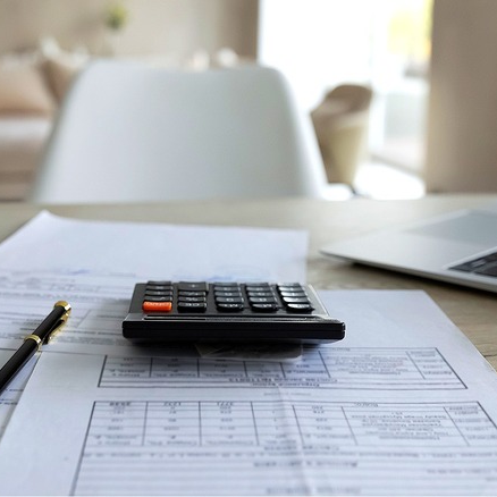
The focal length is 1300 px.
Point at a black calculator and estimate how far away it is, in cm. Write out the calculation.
Pixel: (229, 313)
Edges: (129, 311), (343, 322)
Size in the image = √((343 − 129)² + (322 − 311)²) = 214 px
Real size ≈ 13.6 cm
Distance = focal length × real size / size in the image = 1300 × 13.6 / 214 = 82.6 cm
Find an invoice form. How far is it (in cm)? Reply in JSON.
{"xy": [98, 277], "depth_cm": 99.9}
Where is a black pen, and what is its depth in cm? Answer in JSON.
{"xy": [24, 354], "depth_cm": 79.0}
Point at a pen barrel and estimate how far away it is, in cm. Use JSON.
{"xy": [10, 369], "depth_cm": 77.2}
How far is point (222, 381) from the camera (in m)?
0.778
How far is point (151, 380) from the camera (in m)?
0.778
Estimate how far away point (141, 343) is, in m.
0.828
